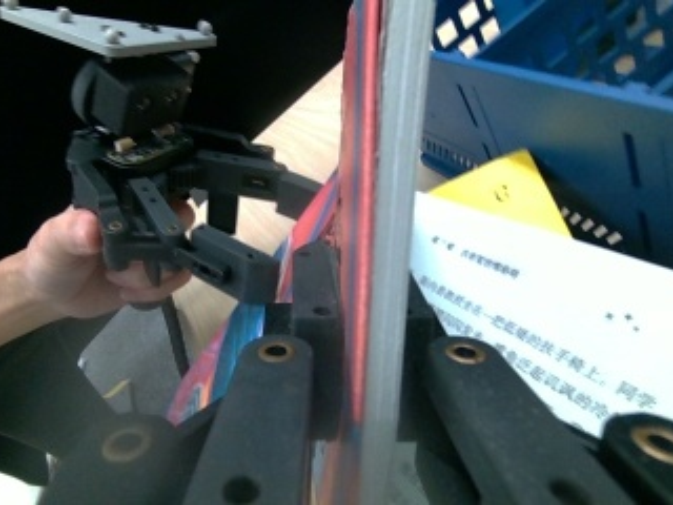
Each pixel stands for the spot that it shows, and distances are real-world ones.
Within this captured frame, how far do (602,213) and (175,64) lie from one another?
211 mm

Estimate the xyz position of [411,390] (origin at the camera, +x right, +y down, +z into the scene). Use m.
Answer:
(0.012, 0.023, 0.079)

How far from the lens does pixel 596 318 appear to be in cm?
12.4

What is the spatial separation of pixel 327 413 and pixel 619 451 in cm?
4.2

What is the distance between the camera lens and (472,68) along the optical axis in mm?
188

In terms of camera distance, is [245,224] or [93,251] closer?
[93,251]

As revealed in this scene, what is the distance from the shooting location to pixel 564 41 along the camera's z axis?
0.219 metres

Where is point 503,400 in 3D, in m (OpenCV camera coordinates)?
(0.022, 0.020, 0.063)

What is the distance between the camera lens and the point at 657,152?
0.139 meters

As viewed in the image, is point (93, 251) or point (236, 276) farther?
point (93, 251)

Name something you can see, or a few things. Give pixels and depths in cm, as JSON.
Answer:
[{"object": "open white page", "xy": [583, 306], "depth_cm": 12.7}]

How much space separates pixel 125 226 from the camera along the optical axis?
0.614 ft

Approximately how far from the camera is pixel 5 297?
0.951ft

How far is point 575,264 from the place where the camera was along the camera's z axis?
13.5cm

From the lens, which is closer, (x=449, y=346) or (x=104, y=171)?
(x=449, y=346)

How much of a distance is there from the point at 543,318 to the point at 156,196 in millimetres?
163

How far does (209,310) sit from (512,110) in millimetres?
256

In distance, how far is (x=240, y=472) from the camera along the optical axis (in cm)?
4.8
